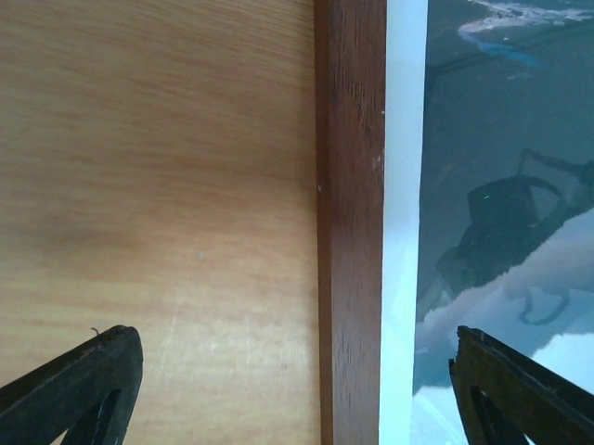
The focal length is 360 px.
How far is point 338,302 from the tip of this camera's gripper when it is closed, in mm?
50

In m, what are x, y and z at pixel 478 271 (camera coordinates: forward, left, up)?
(0.168, -0.086, -0.024)

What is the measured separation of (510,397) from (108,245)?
0.12 meters

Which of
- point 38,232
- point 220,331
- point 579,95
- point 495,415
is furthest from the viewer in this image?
point 579,95

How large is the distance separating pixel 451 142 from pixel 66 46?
14.5 centimetres

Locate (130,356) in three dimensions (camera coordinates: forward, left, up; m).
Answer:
(0.089, 0.040, -0.034)

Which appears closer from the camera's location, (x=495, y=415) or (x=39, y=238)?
(x=495, y=415)

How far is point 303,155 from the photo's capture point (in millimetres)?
138

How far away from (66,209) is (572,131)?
0.706ft

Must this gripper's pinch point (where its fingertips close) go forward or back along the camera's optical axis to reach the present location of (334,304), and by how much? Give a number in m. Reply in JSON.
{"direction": "forward", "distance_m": 0.047}

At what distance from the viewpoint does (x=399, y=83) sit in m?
0.14

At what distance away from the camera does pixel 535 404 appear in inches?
2.43

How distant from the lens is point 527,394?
0.209 feet

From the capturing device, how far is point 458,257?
16.4 centimetres

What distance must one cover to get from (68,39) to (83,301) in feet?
0.28

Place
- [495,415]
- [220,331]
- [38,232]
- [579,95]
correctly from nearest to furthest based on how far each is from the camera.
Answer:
[495,415] → [38,232] → [220,331] → [579,95]

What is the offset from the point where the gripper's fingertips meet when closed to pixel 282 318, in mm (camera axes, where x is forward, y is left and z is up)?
(53, 5, -6)

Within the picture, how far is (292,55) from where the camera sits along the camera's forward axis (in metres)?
0.13

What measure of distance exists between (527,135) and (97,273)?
0.612 feet

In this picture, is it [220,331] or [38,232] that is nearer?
[38,232]

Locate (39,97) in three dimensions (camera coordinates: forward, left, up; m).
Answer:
(0.113, 0.080, 0.038)

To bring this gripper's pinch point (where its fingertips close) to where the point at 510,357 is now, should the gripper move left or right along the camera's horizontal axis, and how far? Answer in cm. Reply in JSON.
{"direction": "right", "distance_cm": 4.5}

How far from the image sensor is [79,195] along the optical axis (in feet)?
0.40

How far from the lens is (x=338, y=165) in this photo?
128mm

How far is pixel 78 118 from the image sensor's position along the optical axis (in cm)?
11.7

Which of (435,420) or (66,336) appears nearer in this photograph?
(66,336)
